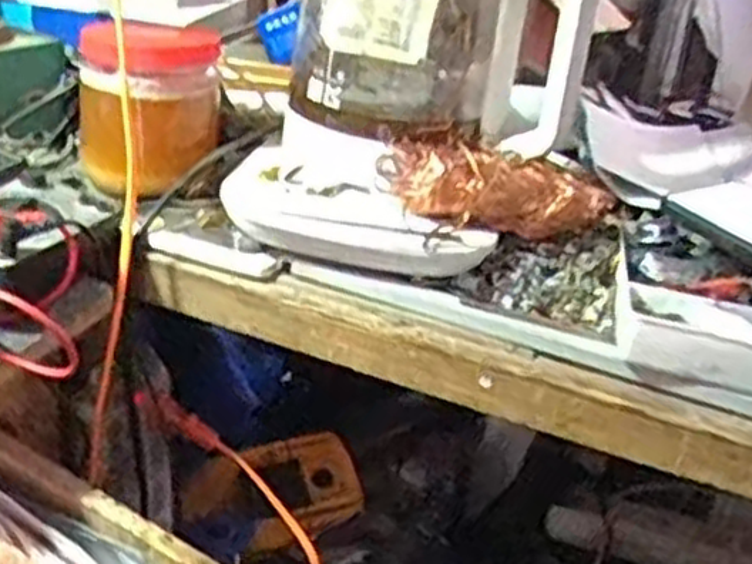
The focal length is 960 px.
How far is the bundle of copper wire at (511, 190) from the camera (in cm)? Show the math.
Edges: (386, 142), (610, 213)
Real span ≈ 13.9 cm
Span in the image = sqrt((610 - 386)^2 + (213 - 142)^2) = 235 px
Distance from the camera = focal length * real span / span in the image = 960 * 13.9 / 235 = 56.8 cm
